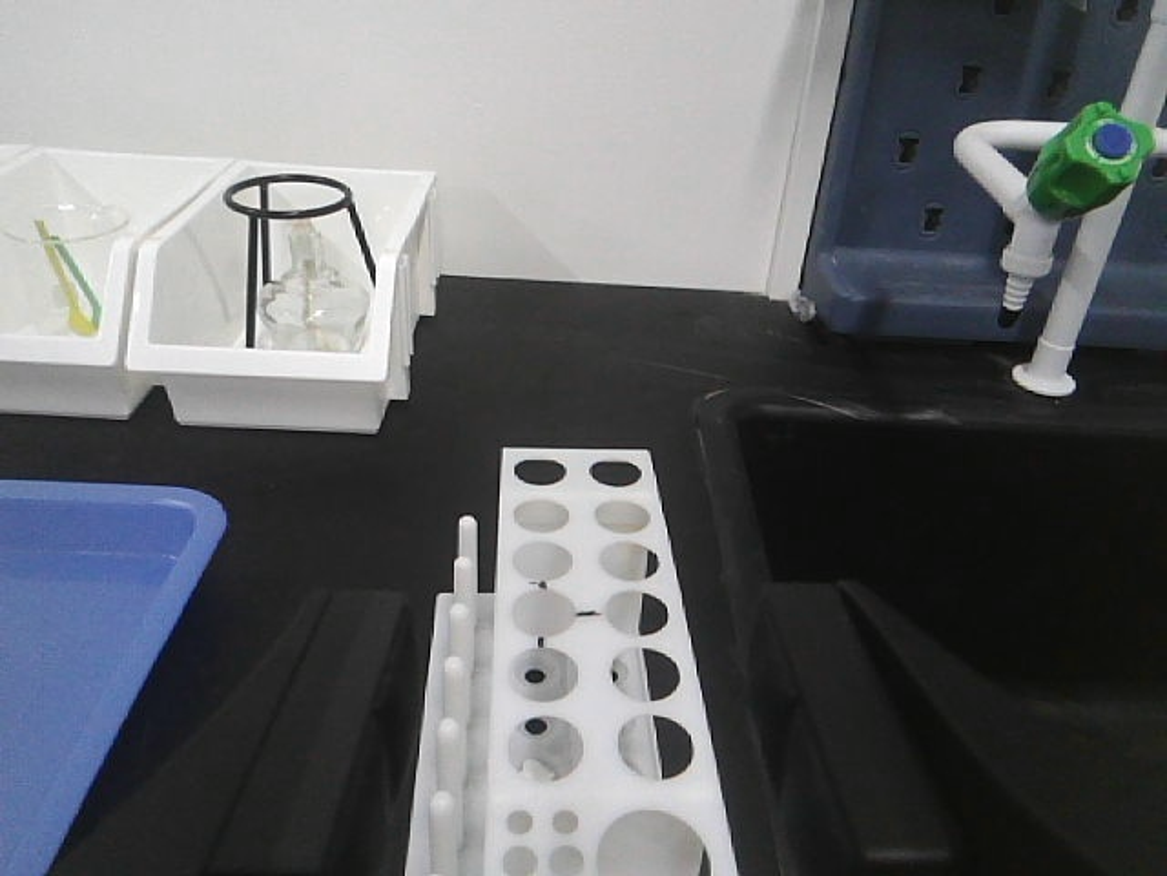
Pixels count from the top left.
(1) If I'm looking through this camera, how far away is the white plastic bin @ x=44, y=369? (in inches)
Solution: Roughly 22.0 in.
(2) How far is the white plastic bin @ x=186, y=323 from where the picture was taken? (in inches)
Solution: Roughly 23.0 in.
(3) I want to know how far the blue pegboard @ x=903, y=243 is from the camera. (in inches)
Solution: Roughly 30.0 in.
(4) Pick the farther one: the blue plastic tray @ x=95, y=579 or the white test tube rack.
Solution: The blue plastic tray.
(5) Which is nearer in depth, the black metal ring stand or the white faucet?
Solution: The white faucet.
